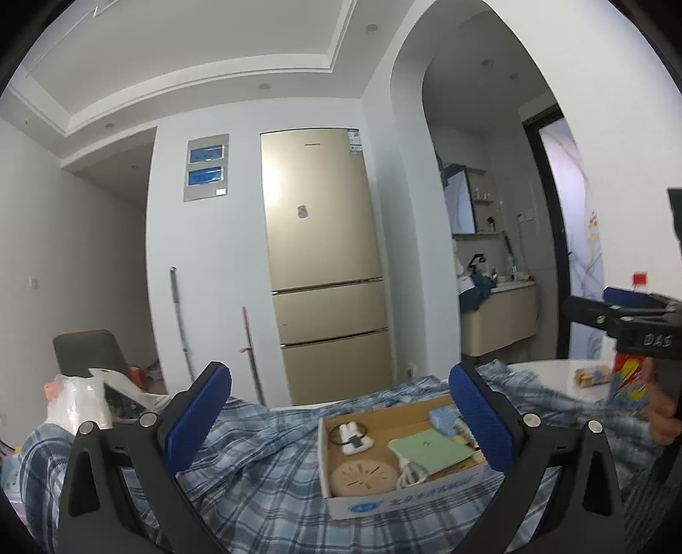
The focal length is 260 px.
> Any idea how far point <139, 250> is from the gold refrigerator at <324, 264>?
About 3.16m apart.
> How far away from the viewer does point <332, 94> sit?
Estimated at 1.68m.
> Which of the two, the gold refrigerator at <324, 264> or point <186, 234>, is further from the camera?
Looks like point <186, 234>.
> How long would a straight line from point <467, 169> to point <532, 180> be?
About 0.59m, straight-line.
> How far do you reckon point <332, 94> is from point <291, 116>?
About 0.39m apart.
